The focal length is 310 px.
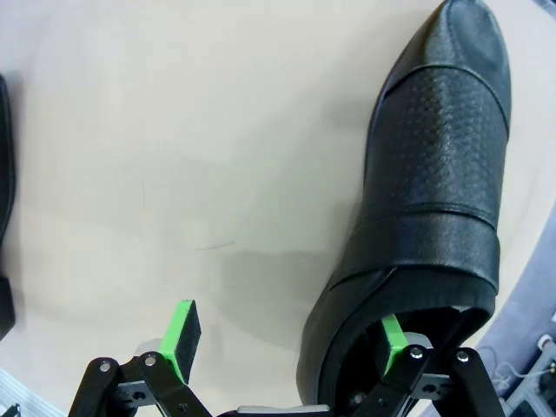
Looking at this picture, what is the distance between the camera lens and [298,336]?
0.732 feet

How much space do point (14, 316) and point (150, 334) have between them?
18.3cm

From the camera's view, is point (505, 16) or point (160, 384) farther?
point (505, 16)

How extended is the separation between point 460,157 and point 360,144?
71 mm

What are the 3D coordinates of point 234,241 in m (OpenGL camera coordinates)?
(-0.028, -0.018, -0.205)

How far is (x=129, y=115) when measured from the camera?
18.5cm

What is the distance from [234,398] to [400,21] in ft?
1.04

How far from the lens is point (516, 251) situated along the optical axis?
0.20 m

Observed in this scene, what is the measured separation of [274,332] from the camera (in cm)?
22.3

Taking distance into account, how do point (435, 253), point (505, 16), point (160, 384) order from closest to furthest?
1. point (160, 384)
2. point (435, 253)
3. point (505, 16)

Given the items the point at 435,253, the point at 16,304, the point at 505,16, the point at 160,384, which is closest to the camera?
the point at 160,384

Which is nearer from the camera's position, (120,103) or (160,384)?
(160,384)

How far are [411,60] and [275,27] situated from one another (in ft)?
0.27

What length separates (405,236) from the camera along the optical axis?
0.12 m

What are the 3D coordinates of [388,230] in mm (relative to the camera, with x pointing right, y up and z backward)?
(45, -6, -123)

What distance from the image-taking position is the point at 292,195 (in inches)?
7.65

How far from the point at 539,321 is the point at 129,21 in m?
1.95

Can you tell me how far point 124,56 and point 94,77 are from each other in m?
0.03

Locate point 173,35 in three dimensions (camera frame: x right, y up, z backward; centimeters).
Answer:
(-6.6, 11.3, -17.0)

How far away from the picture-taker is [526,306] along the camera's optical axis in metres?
1.18

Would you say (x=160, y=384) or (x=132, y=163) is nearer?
(x=160, y=384)

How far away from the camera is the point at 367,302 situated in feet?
0.39

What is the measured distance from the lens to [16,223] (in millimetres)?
214
